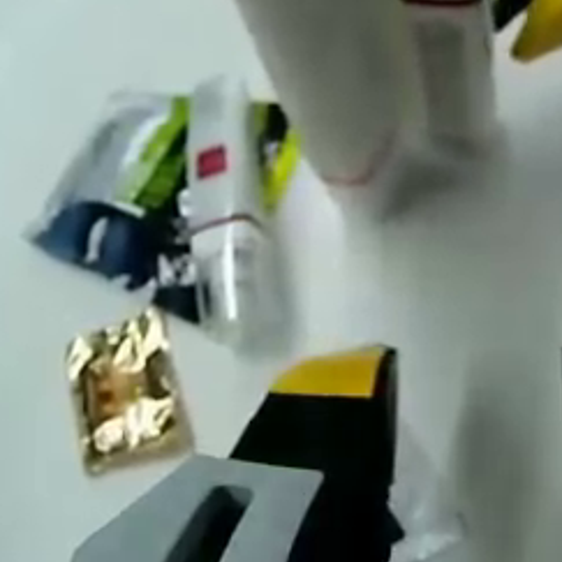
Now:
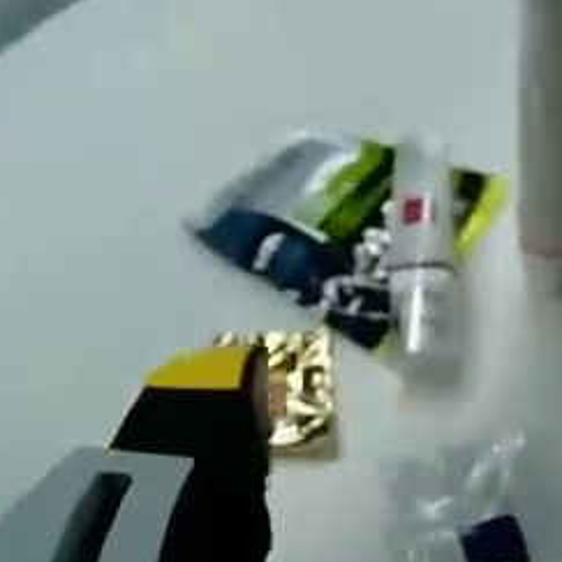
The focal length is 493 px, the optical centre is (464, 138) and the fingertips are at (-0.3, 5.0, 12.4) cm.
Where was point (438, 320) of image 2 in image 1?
[247, 279]
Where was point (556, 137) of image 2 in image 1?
[293, 46]
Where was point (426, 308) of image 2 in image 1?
[236, 267]
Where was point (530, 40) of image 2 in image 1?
out of view
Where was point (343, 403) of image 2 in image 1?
[185, 388]
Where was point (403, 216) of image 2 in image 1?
[198, 170]
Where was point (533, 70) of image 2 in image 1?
out of view
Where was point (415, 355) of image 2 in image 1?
[237, 322]
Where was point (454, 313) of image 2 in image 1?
[264, 268]
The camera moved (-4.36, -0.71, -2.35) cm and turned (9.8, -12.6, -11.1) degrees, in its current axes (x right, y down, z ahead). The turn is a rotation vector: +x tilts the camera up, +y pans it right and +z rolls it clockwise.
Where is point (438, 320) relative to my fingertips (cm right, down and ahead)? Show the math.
In image 1: (247, 279)
Lens distortion: too large to triangulate
Depth: about 18.7 cm
Right of the camera: about -1.0 cm
Down from the camera: about 7.2 cm
Offset = (right, down, depth) - fingertips = (-1.0, 7.2, 18.7) - (-0.3, 5.0, 12.4) = (-0.7, 2.2, 6.3) cm
Between the fingers? no
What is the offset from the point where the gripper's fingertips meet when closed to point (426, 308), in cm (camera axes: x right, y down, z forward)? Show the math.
In image 1: (236, 267)
Lens distortion: too large to triangulate
Depth: about 18.8 cm
Right of the camera: about -1.5 cm
Down from the camera: about 6.8 cm
Offset = (right, down, depth) - fingertips = (-1.5, 6.8, 18.8) - (-0.3, 5.0, 12.4) = (-1.2, 1.8, 6.4) cm
Between the fingers? no
